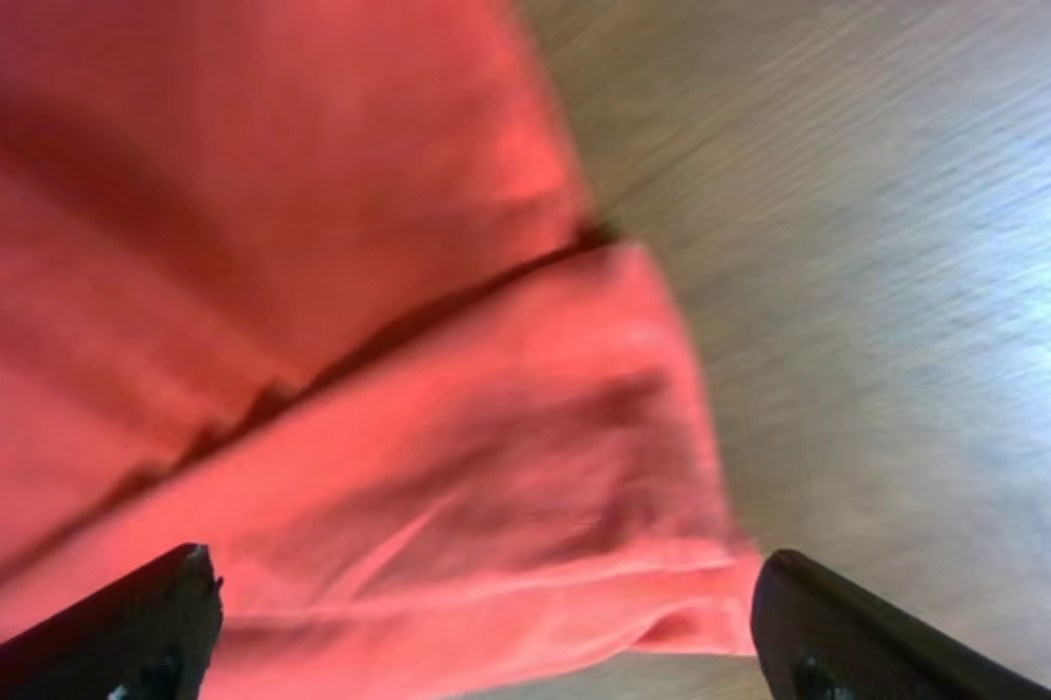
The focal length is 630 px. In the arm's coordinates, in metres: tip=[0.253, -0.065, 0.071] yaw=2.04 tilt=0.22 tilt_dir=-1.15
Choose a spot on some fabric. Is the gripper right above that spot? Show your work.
Fabric: pixel (261, 337)
Going straight down, the gripper lands at: (556, 352)
Error right in the image ≈ -0.088 m
Error up in the image ≈ -0.004 m
Image right, in the arm's axes = (cos(yaw), sin(yaw)) = (cos(2.04), sin(2.04)) = (-0.452, 0.892)
Image up, in the arm's axes = (-sin(yaw), cos(yaw)) = (-0.892, -0.452)
Move = error right × image right + error up × image up = -0.088 × (-0.452, 0.892) + (-0.004) × (-0.892, -0.452) = (0.043, -0.077) m
New position = tip + move = (0.253, -0.065) + (0.043, -0.077) = (0.296, -0.142) m
Length of the move = √(0.043² + (-0.077)²) = 0.088 m
Lined up (within 0.02 m)? 0.088 ≥ 0.02, so no
